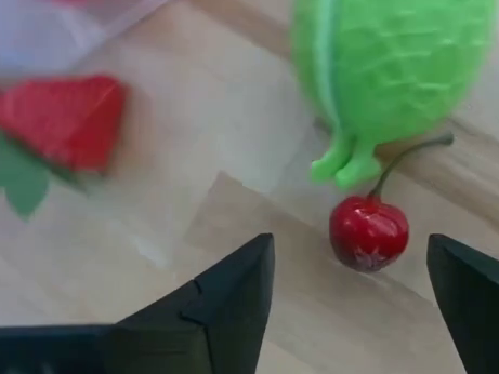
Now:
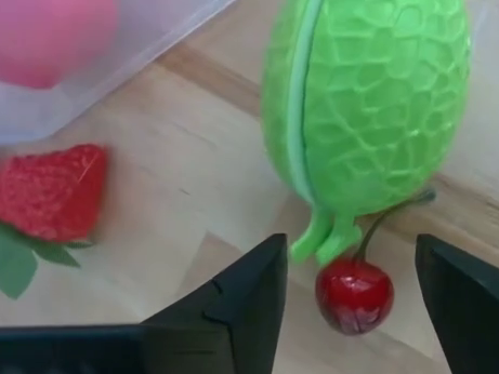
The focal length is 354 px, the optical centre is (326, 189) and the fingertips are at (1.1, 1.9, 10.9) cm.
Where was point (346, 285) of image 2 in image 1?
[361, 218]
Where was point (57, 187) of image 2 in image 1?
[72, 111]
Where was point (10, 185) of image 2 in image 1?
[25, 106]
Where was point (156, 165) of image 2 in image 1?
[174, 104]
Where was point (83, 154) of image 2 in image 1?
[100, 83]
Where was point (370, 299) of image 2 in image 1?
[384, 239]
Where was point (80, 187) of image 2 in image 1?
[96, 113]
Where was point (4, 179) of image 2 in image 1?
[20, 100]
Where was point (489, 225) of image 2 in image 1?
out of view
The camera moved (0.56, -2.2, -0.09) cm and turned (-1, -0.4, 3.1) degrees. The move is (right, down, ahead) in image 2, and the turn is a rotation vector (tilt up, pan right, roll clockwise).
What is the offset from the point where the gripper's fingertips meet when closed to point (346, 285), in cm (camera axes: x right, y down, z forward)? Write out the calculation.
In image 1: (361, 218)
Lens distortion: small
Corrected for the turn = (361, 218) rotated by (1, 0.4, -3.1) degrees = (365, 210)
Disparity in y = 210 - 285 = -75 px
Pixels from centre = 210 - 189 = 21 px
Depth = (focal length × move down - pixels from centre × move ahead) / disparity = (354 × (-2.2) - 21 × (-0.09)) / (-75) = (-778.8 - (-1.89)) / (-75) = -776.91 / (-75) = 10.4 cm
Right of the camera = (x - centre x) × depth / focal length = (346 - 326) × 10.4 / 354 = 0.6 cm
Down from the camera = (y - centre y) × depth / focal length = (285 - 189) × 10.4 / 354 = 2.8 cm
Offset = (right, down, depth) - fingertips = (0.6, 2.8, 10.4) - (1.1, 1.9, 10.9) = (-0.5, 0.9, -0.5) cm
Between the fingers? yes
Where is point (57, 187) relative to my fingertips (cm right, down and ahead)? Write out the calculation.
In image 1: (72, 111)
Lens distortion: small
Corrected for the turn = (72, 111) rotated by (1, 0.4, -3.1) degrees = (71, 119)
Disparity in y = 119 - 187 = -68 px
Pixels from centre = 119 - 189 = -70 px
Depth = (focal length × move down - pixels from centre × move ahead) / disparity = (354 × (-2.2) - (-70) × (-0.09)) / (-68) = (-778.8 - 6.3) / (-68) = -785.1 / (-68) = 11.5 cm
Right of the camera ≈ -8.9 cm
Down from the camera ≈ -0.1 cm
Offset = (right, down, depth) - fingertips = (-8.9, -0.1, 11.5) - (1.1, 1.9, 10.9) = (-10.0, -2.0, 0.6) cm
Between the fingers? no
